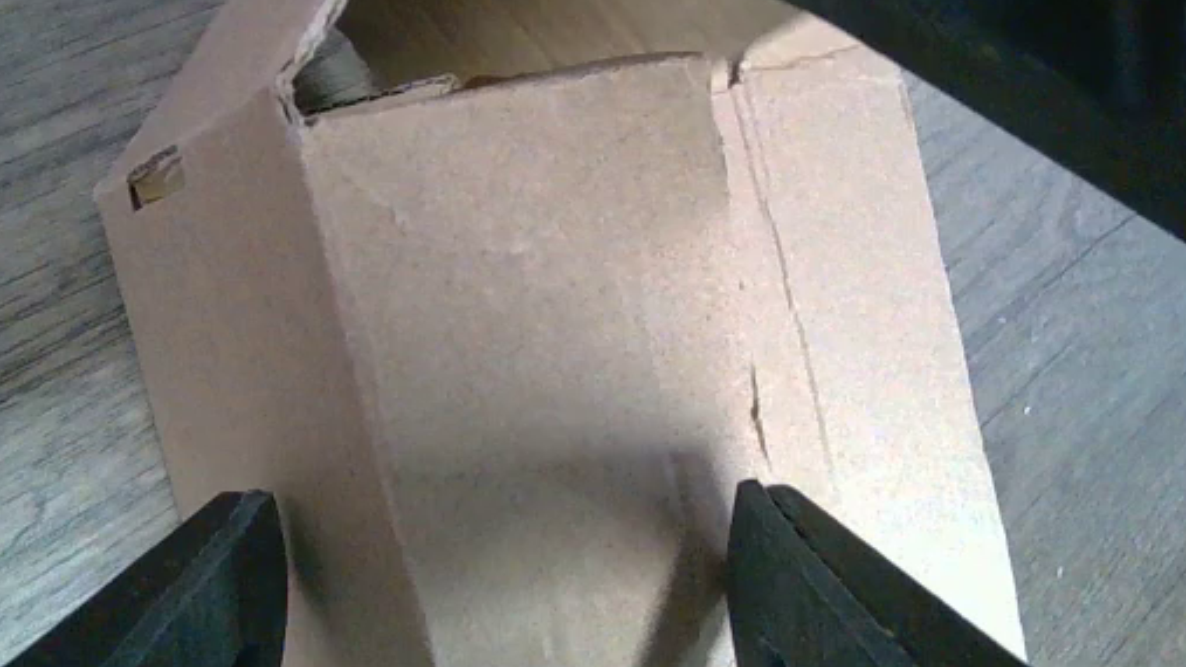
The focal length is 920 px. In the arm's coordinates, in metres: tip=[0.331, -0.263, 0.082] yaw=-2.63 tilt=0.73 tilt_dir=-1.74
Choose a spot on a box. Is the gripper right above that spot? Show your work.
Box: pixel (499, 312)
Where the gripper would land: (506, 543)
Gap right in the image ≈ -0.010 m
Gap up in the image ≈ 0.024 m
Image right, in the arm's axes = (cos(yaw), sin(yaw)) = (cos(-2.63), sin(-2.63)) = (-0.872, -0.490)
Image up, in the arm's axes = (-sin(yaw), cos(yaw)) = (0.490, -0.872)
Move = gap right × image right + gap up × image up = -0.010 × (-0.872, -0.490) + 0.024 × (0.490, -0.872) = (0.020, -0.016) m
Goal = tip + move = (0.331, -0.263) + (0.020, -0.016) = (0.351, -0.279) m
Length of the move = √(0.020² + (-0.016)²) = 0.026 m
Lined up (within 0.02 m)? 0.026 ≥ 0.02, so no
